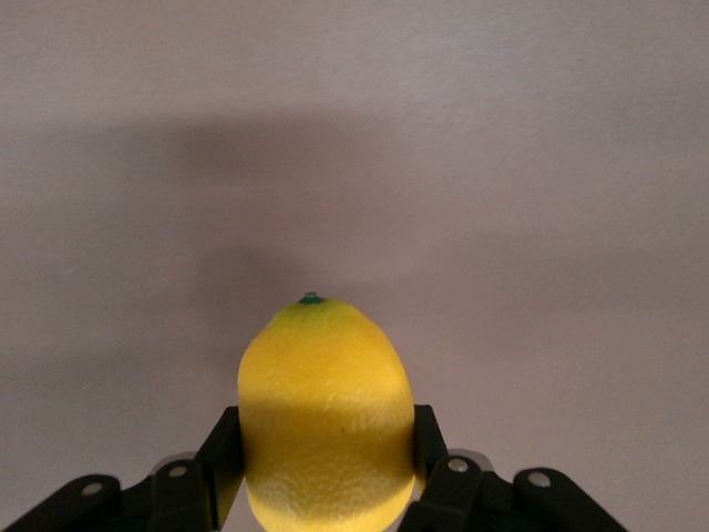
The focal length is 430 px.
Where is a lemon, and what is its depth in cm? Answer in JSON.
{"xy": [326, 401], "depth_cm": 12.9}
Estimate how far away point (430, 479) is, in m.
0.108
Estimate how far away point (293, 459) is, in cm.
12.8
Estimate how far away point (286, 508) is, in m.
0.129
